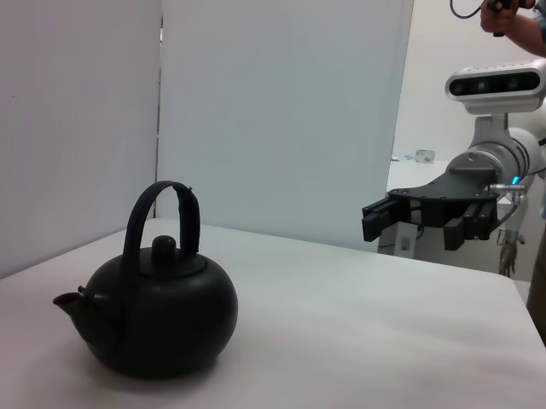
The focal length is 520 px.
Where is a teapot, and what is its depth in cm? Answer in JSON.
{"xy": [154, 314], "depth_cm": 40.1}
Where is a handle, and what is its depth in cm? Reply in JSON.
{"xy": [188, 204], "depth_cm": 46.6}
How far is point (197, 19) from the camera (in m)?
0.85
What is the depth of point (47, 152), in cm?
64.6
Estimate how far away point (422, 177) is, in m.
2.17
